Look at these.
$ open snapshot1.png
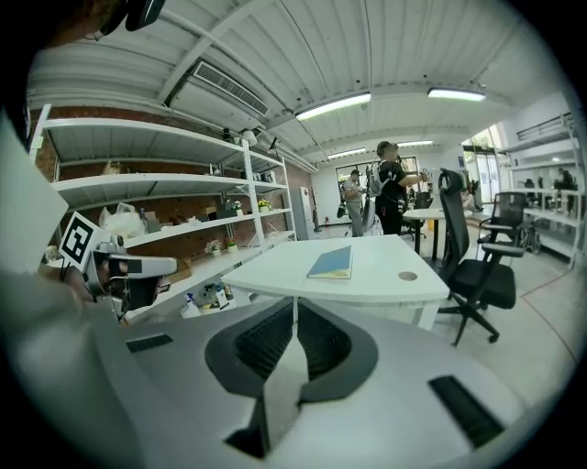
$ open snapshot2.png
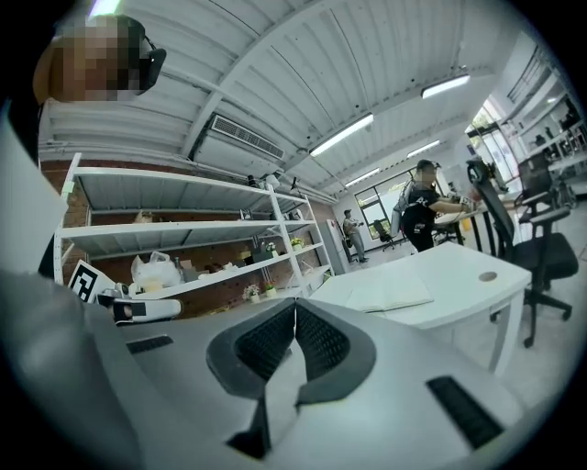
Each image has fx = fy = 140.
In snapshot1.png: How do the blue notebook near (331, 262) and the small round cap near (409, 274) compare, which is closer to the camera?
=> the small round cap
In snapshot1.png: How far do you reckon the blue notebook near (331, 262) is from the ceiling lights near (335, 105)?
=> 7.7 feet
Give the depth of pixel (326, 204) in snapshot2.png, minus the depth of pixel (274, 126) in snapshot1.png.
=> 11.1 feet
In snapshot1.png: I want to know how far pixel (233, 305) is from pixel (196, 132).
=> 7.6 feet
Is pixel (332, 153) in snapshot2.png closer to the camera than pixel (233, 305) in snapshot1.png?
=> no
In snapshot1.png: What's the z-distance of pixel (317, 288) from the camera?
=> 1.3 feet
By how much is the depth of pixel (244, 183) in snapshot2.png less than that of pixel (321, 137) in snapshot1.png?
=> 3.6 feet
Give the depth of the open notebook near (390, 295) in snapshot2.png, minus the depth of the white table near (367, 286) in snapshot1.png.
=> 0.2 feet
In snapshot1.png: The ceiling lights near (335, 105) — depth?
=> 5.3 feet
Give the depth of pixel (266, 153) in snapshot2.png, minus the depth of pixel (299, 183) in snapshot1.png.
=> -9.2 feet
